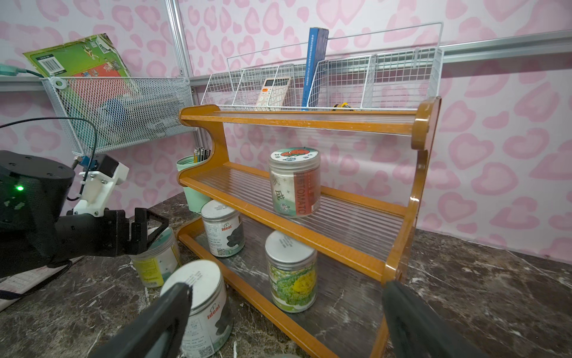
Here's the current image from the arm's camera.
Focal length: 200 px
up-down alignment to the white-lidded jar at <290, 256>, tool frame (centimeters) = down 14.1
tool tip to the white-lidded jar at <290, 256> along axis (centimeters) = 15.7
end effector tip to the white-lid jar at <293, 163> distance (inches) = 8.0
